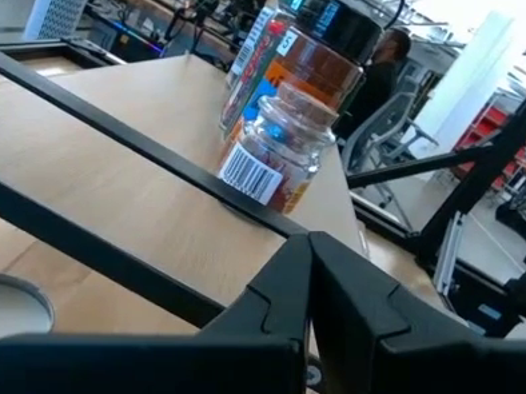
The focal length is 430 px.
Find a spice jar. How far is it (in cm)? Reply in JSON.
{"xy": [270, 159], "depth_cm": 19.3}
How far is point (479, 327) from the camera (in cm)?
81.7
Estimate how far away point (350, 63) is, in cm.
22.0
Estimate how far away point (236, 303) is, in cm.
6.9
